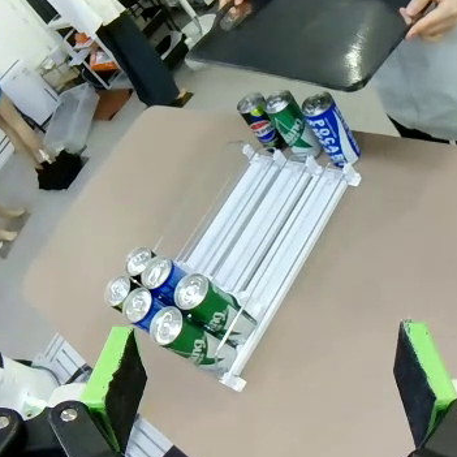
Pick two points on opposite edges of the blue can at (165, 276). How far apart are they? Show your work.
True size ~ 5.4 cm
Opposite edges: (152, 295), (175, 263)
Size in the image = sqrt((175 - 152)**2 + (295 - 263)**2) = 39 px
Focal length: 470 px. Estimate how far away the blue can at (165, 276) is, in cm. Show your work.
Depth = focal length * true size / size in the image = 470 * 5.4 / 39 = 65.1 cm
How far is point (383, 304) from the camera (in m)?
0.604
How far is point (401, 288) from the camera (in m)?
0.604
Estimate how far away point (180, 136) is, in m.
1.071
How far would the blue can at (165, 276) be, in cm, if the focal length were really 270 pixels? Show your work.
Depth = focal length * true size / size in the image = 270 * 5.4 / 39 = 37.4 cm
